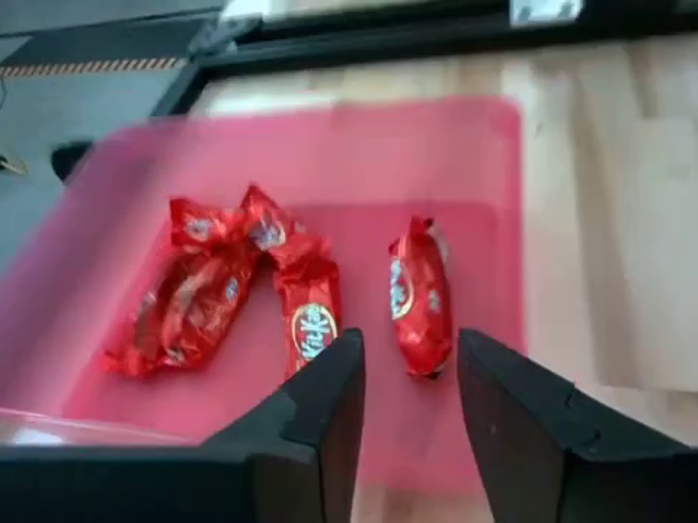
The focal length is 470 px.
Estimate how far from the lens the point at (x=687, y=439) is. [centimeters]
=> It's about 18.0 cm away.
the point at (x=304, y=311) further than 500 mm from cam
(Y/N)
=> N
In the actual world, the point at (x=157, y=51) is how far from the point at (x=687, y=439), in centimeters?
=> Close to 297.3 cm.
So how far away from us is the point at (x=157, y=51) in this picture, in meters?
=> Its depth is about 2.620 m.
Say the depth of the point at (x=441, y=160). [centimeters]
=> Its depth is about 26.6 cm.
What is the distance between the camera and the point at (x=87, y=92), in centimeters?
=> 250.4 cm, roughly.
